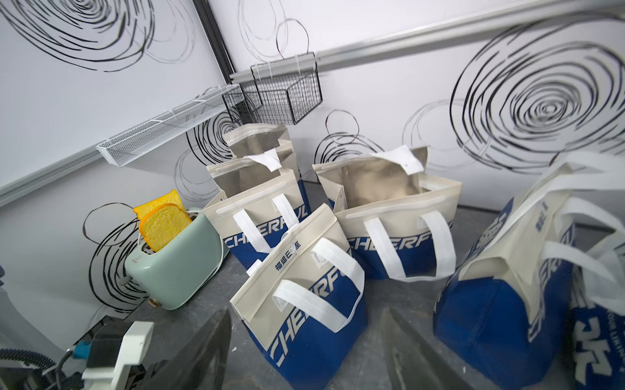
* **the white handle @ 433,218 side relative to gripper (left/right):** Right
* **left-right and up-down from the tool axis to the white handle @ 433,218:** Right 18.5 cm, down 8.6 cm
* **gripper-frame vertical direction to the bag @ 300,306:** Down
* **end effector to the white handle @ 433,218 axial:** 21.2 cm
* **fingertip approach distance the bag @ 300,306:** 13.3 cm
